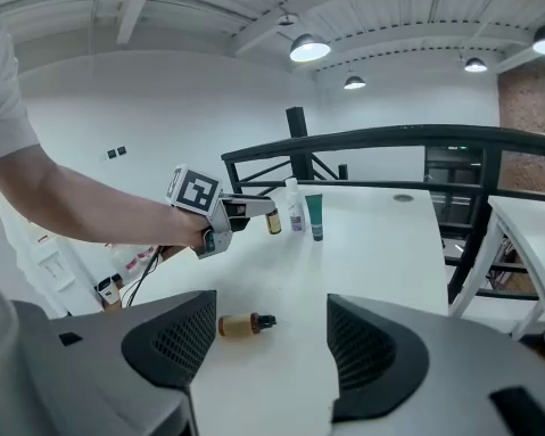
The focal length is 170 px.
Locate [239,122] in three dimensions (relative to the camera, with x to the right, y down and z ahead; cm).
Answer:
(-58.4, -167.6, 273.1)

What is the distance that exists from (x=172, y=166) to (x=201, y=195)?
2313 mm

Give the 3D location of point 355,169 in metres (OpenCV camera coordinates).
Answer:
(2.714, -1.581, 5.130)

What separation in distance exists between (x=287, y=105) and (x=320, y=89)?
222.7 cm

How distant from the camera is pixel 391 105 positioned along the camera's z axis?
3688mm

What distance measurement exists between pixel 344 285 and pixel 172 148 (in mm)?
2523

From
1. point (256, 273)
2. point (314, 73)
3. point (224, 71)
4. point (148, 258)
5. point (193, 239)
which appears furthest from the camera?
point (314, 73)

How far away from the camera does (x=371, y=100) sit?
3.968 metres

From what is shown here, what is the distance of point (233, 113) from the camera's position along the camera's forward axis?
2.615 metres

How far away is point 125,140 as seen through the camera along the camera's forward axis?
5.134 ft

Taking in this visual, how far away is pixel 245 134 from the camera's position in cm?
286.9

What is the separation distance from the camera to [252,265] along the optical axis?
37.1cm

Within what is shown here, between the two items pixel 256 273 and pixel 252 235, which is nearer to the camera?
pixel 256 273

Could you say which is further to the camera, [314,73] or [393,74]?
[314,73]

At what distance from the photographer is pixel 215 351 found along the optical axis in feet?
0.684

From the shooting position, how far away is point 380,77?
3501 mm

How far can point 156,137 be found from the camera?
1835mm

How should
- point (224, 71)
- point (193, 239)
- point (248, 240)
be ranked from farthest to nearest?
point (224, 71) > point (248, 240) > point (193, 239)

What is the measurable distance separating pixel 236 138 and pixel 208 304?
3073mm

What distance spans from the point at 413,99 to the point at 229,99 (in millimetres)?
4830

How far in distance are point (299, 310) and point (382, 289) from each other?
0.451 ft

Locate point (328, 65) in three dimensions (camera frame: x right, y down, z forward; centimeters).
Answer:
(171.1, -464.2, 398.7)

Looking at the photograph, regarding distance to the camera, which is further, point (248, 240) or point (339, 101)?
point (339, 101)
